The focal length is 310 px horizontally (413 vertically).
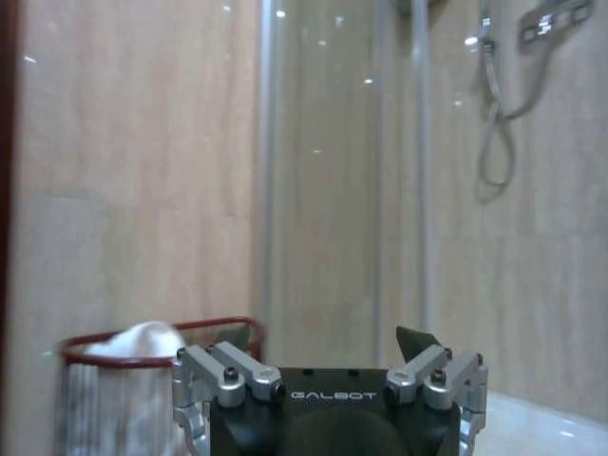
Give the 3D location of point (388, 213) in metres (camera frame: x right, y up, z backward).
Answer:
(0.354, 0.055, -1.374)

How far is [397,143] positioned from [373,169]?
21.7 cm

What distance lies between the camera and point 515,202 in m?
1.17

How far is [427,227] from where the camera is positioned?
1.39 metres

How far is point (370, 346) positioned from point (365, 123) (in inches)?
27.04

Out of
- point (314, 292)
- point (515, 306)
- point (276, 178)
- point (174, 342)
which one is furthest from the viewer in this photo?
point (515, 306)

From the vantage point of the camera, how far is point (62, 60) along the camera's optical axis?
61.2 centimetres

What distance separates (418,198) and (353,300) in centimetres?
51.5

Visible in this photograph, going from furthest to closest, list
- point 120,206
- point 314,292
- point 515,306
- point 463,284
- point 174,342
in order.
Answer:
point 463,284 → point 515,306 → point 314,292 → point 120,206 → point 174,342

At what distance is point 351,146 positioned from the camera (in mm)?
1196

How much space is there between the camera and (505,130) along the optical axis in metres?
1.20

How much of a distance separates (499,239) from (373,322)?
54.3 cm

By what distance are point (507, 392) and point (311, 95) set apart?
1084 mm

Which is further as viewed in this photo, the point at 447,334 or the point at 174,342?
the point at 447,334

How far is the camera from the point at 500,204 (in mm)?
1199

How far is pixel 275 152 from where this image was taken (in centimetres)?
94.0

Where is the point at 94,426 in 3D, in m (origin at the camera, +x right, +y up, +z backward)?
(-0.359, -0.248, -0.515)

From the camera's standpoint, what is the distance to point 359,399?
12.3 centimetres

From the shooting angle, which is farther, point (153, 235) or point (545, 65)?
point (545, 65)

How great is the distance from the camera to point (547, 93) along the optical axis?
3.689 ft

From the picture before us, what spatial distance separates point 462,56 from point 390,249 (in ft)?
2.28

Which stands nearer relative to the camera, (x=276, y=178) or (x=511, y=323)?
(x=276, y=178)

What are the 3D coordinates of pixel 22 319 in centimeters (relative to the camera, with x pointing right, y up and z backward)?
(-52.2, -12.4, -56.1)
